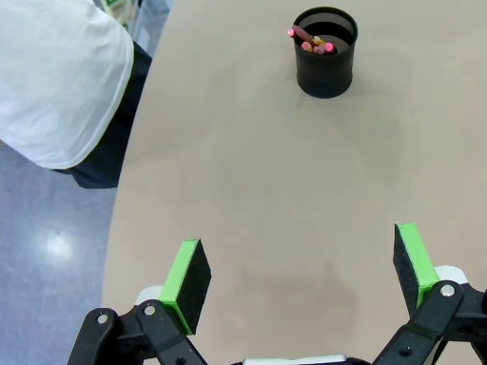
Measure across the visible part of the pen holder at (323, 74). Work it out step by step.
True size: about 12.5 cm
Edge pixels: (325, 7), (325, 97)
Apparent size = 97 - 7 = 90 px
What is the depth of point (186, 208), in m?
0.437
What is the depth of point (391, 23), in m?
0.535
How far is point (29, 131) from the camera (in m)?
0.486
